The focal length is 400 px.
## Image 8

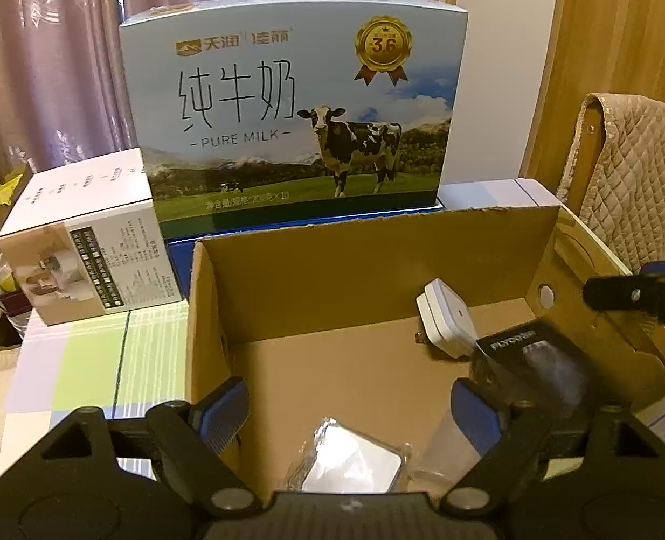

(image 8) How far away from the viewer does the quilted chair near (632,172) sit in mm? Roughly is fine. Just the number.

578

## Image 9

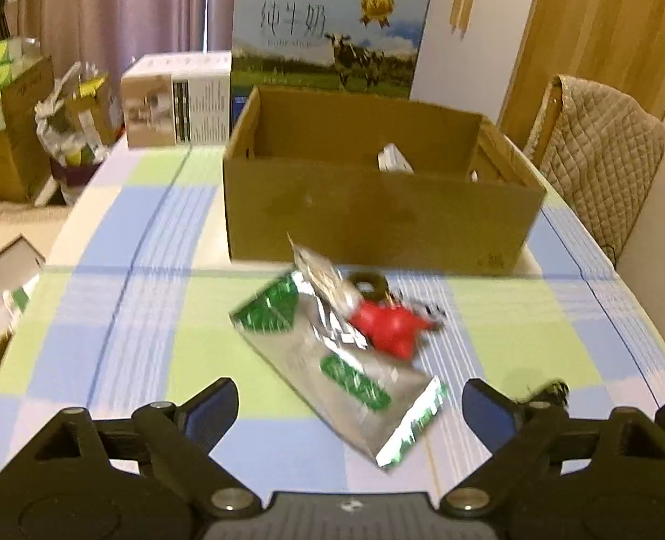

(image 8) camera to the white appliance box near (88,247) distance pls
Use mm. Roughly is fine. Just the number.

332

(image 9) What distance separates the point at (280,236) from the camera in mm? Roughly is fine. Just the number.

408

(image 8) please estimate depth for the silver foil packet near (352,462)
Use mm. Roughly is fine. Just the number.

250

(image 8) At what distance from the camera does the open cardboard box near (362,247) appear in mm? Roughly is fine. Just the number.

321

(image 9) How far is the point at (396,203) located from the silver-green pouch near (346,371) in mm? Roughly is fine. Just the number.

170

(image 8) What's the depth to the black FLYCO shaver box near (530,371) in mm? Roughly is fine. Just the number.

290

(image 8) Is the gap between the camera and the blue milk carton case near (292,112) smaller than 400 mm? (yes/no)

yes

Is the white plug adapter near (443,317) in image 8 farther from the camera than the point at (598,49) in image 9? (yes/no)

no

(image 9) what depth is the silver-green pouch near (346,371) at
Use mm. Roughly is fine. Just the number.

300

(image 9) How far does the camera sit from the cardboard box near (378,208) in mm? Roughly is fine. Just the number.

384

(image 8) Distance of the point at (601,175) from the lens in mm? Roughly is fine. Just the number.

572

